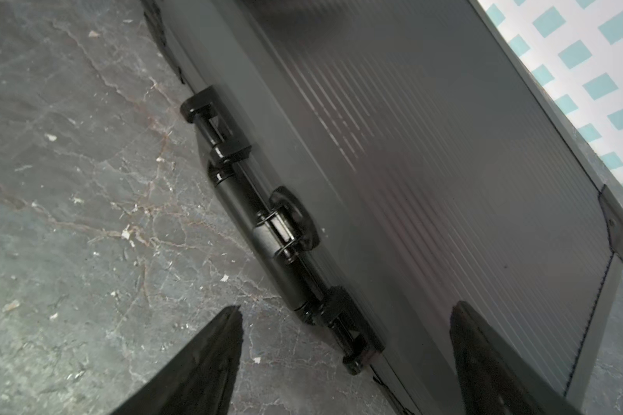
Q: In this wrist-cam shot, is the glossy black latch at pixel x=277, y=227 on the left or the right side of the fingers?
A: Left.
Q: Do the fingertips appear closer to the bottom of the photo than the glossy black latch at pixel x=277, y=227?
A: Yes.
